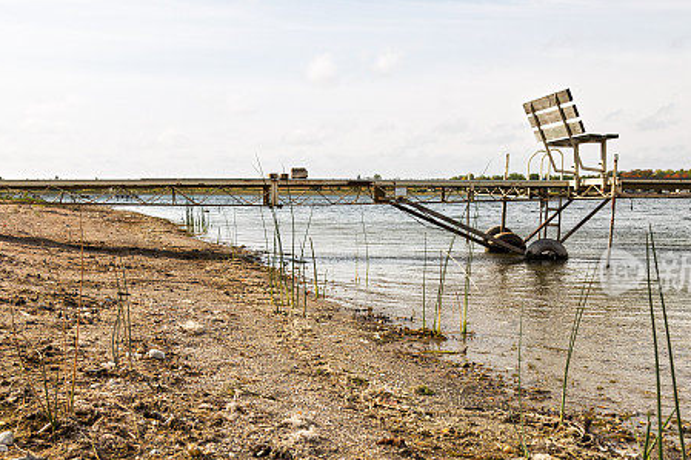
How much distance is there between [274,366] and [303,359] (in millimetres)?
527

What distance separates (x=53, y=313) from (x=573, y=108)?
12.1 m

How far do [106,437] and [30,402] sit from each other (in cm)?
83

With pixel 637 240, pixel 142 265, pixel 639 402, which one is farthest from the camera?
pixel 637 240

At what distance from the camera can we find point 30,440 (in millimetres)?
3646

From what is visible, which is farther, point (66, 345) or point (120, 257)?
point (120, 257)

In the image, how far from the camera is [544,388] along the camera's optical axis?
6.01 meters

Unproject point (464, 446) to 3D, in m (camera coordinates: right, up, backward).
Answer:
(0.87, -1.60, -4.36)

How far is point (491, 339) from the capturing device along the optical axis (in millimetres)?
8114

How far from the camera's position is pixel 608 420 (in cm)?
511

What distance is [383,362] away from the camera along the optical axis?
670 cm

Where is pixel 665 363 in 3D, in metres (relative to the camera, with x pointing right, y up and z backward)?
(3.68, -1.56, -6.98)

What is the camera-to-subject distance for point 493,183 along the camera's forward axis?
17.7m

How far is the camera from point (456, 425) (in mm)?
4832

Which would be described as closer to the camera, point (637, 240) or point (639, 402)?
point (639, 402)

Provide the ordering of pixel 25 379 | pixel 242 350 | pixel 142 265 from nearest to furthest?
pixel 25 379 → pixel 242 350 → pixel 142 265

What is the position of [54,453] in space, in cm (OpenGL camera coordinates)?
(-178, -137, -353)

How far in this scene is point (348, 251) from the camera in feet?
68.5

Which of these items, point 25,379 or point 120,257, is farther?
point 120,257

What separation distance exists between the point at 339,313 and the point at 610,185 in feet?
29.8

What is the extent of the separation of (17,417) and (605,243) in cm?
2472

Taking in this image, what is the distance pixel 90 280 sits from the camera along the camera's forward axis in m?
10.4

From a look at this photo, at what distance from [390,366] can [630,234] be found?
26.7 meters
